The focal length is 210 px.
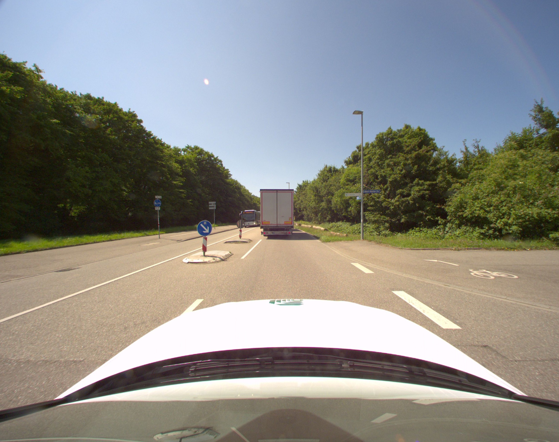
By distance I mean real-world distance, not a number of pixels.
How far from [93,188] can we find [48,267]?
1634 centimetres

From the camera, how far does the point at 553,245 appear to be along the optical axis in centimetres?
833

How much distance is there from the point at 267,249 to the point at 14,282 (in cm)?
820

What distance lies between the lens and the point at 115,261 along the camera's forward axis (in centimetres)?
865

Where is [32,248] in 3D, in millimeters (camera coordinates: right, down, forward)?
(-12226, 1387, 10207)

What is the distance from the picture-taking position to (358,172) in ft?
76.1

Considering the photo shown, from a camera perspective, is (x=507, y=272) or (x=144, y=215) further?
(x=144, y=215)

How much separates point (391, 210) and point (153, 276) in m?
15.7

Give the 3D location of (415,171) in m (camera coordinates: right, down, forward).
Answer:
(9.64, -3.49, 15.22)

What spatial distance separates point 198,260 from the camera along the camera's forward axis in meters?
7.59

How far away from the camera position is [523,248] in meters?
8.30

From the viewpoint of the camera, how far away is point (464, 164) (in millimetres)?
13804

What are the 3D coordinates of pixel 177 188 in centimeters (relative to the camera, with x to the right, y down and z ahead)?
(-2045, -602, 4026)

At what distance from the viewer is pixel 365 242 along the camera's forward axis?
12290 mm

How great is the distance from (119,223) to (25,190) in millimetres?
11364

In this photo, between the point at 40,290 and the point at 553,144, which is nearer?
the point at 40,290

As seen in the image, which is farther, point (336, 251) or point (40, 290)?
point (336, 251)

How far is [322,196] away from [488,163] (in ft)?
86.7

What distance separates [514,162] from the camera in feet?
38.8

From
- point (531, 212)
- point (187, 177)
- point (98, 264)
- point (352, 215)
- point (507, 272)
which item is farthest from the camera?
point (187, 177)

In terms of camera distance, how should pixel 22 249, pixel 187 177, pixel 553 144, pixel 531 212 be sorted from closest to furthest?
pixel 531 212, pixel 22 249, pixel 553 144, pixel 187 177

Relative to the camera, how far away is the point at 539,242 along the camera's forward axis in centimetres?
855

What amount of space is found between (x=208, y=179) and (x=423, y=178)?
2049 inches
